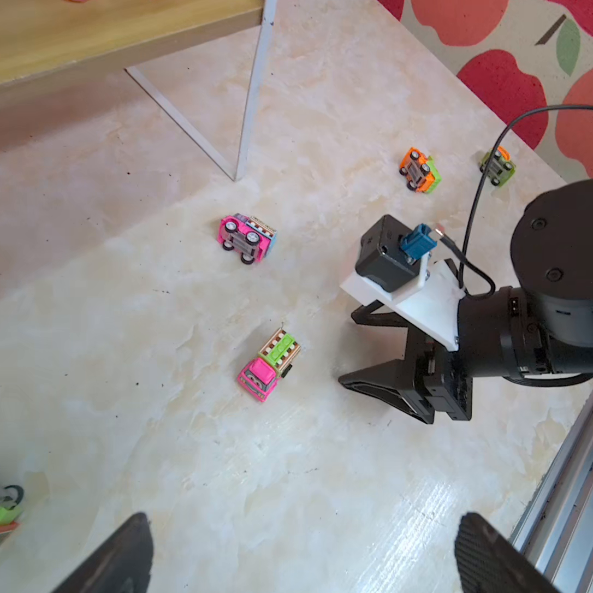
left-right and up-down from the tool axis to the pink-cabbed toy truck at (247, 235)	2.2 inches left, then 0.1 inches up
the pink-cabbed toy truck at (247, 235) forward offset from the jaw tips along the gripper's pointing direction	10.7 inches
